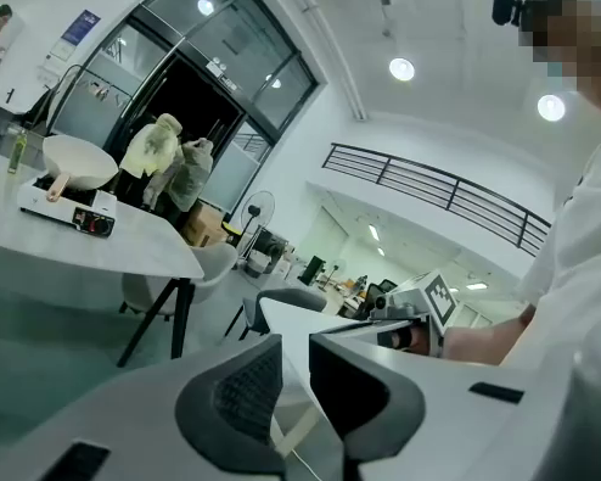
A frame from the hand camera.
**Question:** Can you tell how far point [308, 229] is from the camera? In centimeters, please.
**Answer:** about 493.8 centimeters

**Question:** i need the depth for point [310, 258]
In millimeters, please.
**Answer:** about 5190 millimeters

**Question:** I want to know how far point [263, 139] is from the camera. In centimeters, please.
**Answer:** about 344.3 centimeters

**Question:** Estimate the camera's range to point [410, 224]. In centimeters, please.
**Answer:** about 316.5 centimeters

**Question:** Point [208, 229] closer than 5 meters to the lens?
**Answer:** yes

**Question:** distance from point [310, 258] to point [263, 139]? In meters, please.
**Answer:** about 3.274 meters

